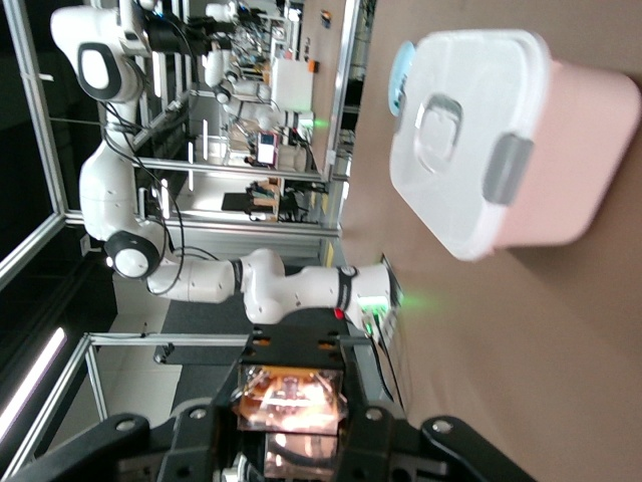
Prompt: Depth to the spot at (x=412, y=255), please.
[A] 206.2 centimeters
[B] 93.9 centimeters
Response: B

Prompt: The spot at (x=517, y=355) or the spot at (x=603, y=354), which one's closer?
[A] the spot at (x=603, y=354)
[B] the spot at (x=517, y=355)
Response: A

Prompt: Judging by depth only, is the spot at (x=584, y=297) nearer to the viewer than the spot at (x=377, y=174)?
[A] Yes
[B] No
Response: A

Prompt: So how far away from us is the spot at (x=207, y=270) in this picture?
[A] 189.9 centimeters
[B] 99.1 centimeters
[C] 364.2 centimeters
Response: B

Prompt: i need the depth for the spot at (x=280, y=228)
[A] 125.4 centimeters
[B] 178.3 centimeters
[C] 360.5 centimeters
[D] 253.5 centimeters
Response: B

